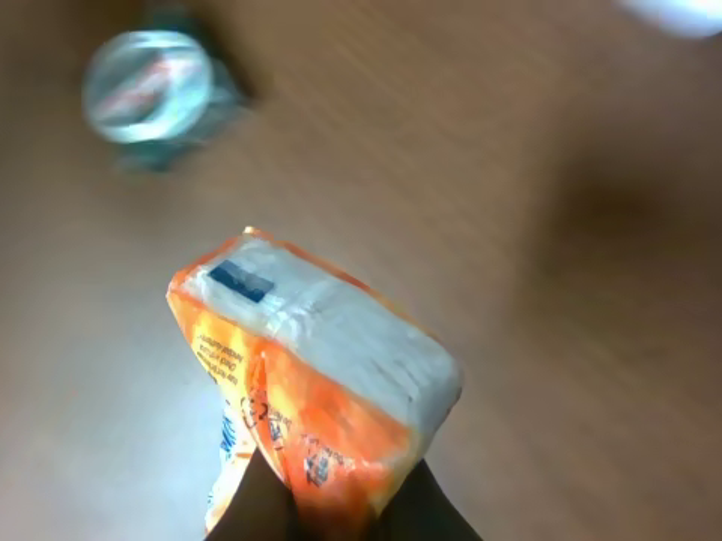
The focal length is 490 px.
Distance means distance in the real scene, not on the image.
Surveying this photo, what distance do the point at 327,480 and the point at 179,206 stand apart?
0.22 m

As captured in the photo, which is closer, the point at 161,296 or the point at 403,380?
the point at 403,380

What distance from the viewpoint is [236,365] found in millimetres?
77

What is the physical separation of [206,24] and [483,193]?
171 mm

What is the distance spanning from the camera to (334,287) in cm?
8.3

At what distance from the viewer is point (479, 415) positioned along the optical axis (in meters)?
0.23

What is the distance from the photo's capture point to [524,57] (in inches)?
8.80

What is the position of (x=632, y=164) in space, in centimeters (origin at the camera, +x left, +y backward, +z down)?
(-11.4, -21.5, -4.5)

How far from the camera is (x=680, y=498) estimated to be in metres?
0.21

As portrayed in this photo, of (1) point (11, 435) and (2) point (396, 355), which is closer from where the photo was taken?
(2) point (396, 355)

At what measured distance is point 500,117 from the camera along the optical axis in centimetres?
22.6

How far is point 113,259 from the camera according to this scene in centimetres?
26.4

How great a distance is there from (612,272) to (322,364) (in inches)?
7.20

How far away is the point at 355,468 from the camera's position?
2.60 inches

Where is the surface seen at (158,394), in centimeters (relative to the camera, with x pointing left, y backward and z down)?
(11.1, -25.8, 6.8)

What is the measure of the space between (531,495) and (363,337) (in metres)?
0.19

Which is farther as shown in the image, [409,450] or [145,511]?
[145,511]

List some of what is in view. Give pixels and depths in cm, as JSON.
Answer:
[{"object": "orange packet", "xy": [322, 376], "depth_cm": 7.1}]
